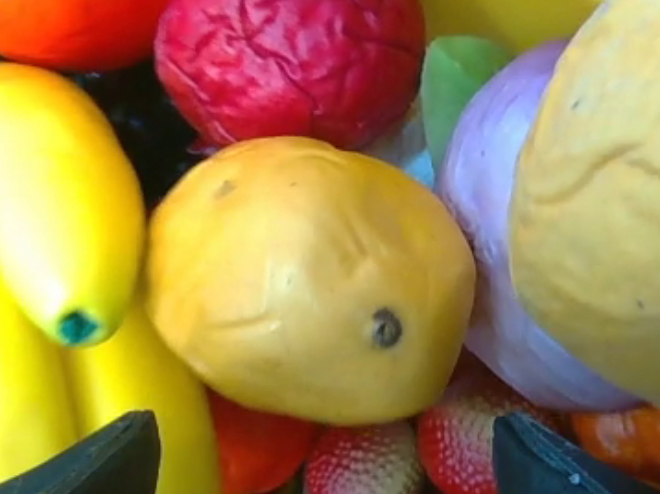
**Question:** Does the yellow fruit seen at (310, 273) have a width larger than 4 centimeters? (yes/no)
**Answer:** Yes

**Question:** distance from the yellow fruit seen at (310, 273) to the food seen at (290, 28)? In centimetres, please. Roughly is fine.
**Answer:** Approx. 6 centimeters

